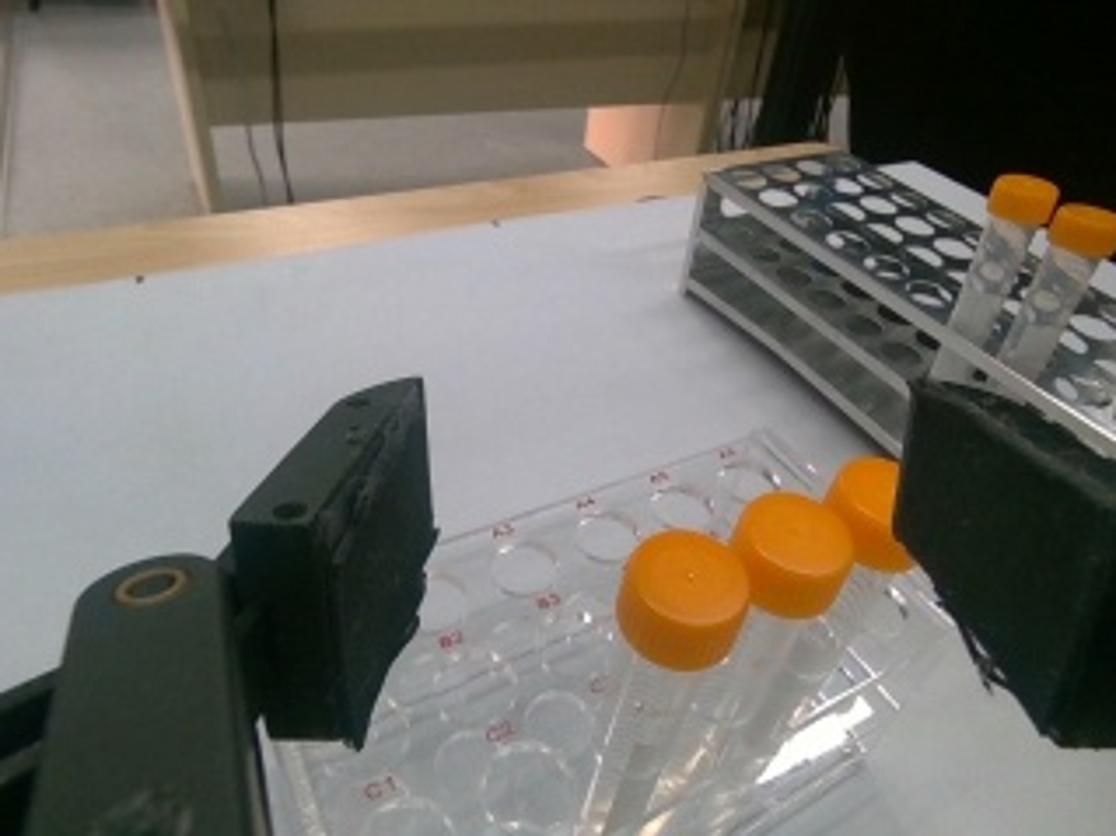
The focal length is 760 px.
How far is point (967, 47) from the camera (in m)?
1.249
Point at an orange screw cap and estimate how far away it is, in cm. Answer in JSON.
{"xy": [862, 491], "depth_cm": 14.2}
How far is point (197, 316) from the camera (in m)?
0.365
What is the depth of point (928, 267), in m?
0.330
